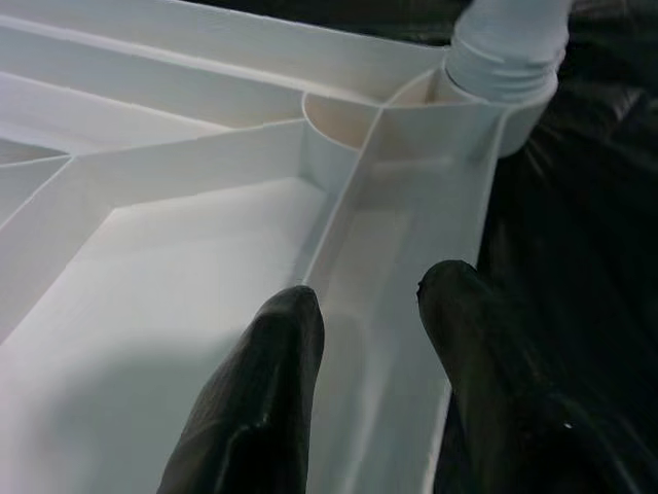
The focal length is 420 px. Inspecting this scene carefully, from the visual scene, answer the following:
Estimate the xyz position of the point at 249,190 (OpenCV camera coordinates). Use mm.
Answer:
(-40, -27, 198)

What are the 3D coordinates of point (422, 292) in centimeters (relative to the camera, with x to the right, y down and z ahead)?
(2.1, 1.1, 10.0)

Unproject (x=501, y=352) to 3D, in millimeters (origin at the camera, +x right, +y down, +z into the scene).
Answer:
(26, 16, 64)

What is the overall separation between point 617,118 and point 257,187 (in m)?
0.223

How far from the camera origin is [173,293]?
163 millimetres

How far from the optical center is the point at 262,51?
0.702ft

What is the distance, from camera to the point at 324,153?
7.28 inches

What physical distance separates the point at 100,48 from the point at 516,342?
9.74 inches

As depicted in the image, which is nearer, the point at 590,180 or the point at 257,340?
the point at 257,340

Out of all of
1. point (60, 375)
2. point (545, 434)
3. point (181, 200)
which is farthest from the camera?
point (181, 200)

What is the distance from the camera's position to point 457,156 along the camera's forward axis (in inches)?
8.08

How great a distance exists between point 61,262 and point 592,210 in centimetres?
25.4

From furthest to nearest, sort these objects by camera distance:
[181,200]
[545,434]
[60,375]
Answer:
[181,200], [60,375], [545,434]

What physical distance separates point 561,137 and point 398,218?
131 mm

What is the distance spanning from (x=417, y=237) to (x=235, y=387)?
127mm

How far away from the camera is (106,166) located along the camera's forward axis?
179mm

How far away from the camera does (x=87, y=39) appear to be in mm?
224

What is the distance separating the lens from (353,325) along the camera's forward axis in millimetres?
146

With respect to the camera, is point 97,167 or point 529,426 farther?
point 97,167

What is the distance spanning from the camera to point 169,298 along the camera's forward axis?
0.162m

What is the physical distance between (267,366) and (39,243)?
142 millimetres

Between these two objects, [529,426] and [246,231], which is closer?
[529,426]

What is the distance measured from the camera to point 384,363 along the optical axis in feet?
0.443
